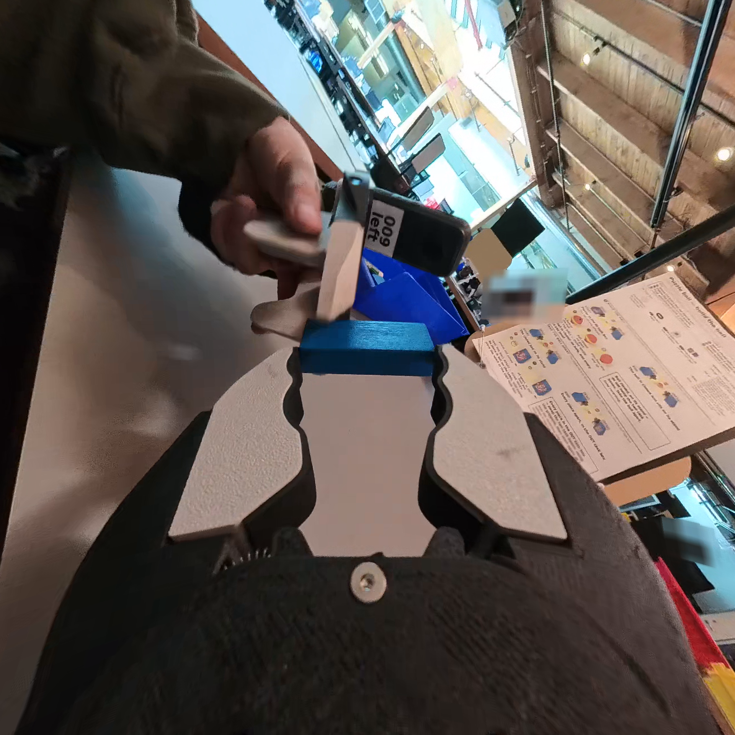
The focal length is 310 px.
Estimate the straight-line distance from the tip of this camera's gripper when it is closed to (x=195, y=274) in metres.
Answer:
0.195

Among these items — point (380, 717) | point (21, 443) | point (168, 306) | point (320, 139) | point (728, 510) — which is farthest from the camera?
point (728, 510)

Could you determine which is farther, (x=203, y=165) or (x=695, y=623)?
(x=695, y=623)

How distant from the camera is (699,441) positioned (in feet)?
1.550

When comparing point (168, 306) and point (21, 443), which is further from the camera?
point (168, 306)

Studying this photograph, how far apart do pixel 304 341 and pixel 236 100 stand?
168mm

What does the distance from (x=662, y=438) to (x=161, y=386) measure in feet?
2.164

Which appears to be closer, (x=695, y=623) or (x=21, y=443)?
(x=21, y=443)

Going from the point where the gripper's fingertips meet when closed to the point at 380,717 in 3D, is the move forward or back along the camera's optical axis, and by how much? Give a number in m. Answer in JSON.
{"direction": "back", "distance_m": 0.107}

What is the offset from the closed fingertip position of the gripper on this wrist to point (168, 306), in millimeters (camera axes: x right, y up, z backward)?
(-143, 36, -76)

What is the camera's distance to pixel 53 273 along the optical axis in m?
0.172

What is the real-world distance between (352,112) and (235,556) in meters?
4.158

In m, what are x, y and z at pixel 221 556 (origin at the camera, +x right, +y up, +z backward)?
(-0.027, -0.035, -0.057)

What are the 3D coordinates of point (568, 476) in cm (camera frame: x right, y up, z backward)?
(4.7, -2.5, -7.2)

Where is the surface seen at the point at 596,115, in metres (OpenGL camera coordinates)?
(3.158, 3.480, -4.250)

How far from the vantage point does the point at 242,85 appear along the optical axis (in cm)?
18.9

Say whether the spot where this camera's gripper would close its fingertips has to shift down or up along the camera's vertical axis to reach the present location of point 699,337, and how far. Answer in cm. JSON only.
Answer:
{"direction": "up", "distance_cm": 4.5}

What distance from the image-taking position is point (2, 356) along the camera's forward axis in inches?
5.48

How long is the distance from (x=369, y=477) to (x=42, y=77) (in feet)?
1.138

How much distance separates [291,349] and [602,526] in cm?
10.5

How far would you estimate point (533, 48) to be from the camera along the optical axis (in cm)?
454.3

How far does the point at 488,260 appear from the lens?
2055 millimetres

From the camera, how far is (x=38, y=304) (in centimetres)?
16.1

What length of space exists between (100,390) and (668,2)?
5.283 m

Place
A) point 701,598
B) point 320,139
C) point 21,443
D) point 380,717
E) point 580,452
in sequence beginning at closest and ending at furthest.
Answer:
point 380,717 → point 21,443 → point 580,452 → point 320,139 → point 701,598

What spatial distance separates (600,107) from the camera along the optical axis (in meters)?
4.247

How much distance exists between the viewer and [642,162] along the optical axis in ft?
14.538
